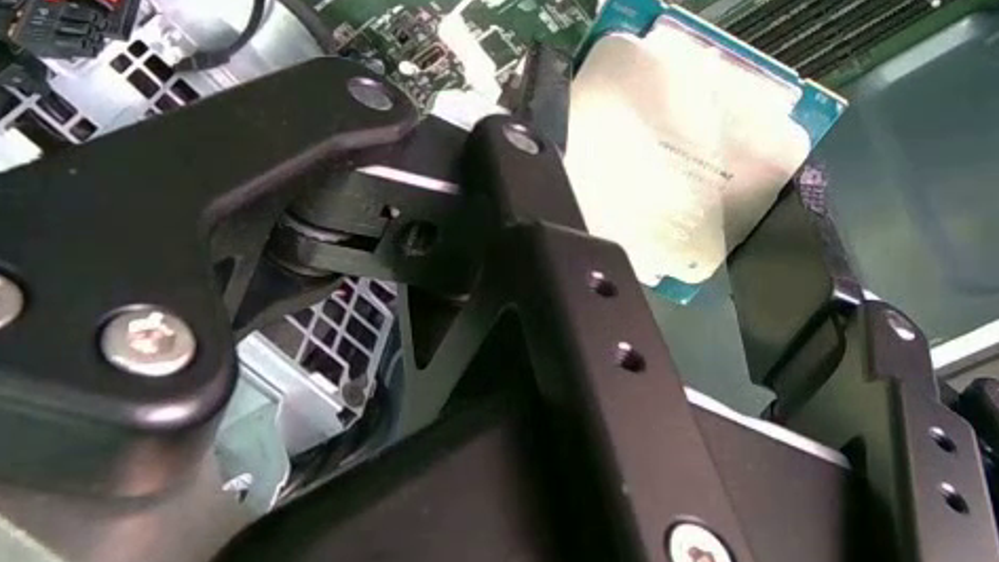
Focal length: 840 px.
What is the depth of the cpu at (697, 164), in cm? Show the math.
Actual size ≈ 4.3 cm
Endpoints: (568, 91), (770, 206)
Size in pixels = √((770 − 568)² + (206 − 91)²) = 232 px
Distance from the camera = focal length × actual size / size in pixels = 840 × 4.3 / 232 = 15.6 cm
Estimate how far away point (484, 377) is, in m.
0.092
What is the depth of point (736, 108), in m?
0.141
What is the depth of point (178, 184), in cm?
7.6
